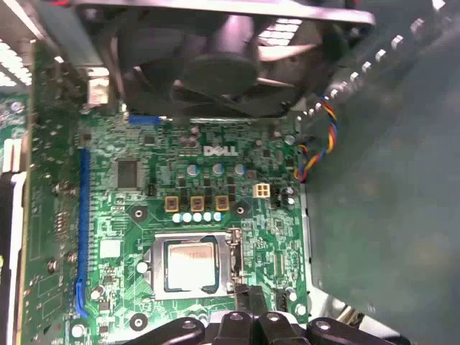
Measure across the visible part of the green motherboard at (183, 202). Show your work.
Actual size: about 18.0 cm
Edge pixels: (28, 194), (301, 209)
Apparent size = sqrt((301 - 28)^2 + (209 - 194)^2) = 273 px
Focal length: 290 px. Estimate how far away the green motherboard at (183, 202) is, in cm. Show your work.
Depth = focal length * actual size / apparent size = 290 * 18.0 / 273 = 19.1 cm
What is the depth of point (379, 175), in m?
0.149
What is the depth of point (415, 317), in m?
0.126
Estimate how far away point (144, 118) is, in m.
0.207
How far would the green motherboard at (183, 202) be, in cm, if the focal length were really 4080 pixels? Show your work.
Depth = focal length * actual size / apparent size = 4080 * 18.0 / 273 = 269.0 cm
